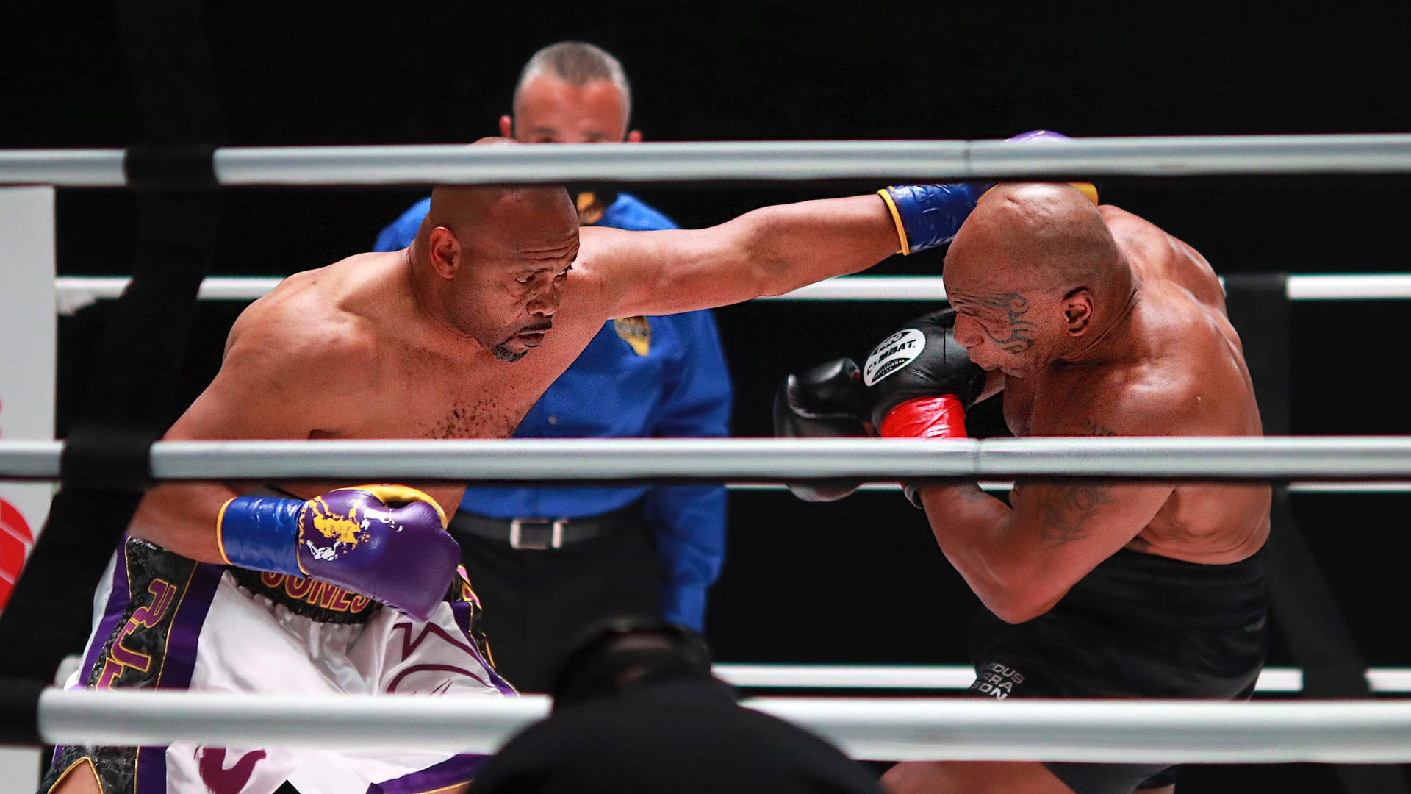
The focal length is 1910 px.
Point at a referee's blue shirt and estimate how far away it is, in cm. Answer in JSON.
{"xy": [630, 406], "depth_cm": 317.2}
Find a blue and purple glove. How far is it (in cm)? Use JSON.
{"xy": [349, 541], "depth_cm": 217.4}
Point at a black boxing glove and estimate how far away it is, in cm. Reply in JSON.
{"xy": [921, 383], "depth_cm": 259.0}
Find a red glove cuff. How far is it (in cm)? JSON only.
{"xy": [926, 418], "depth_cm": 251.9}
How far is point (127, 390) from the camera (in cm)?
191.2
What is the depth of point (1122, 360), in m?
2.52
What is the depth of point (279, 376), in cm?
235.4
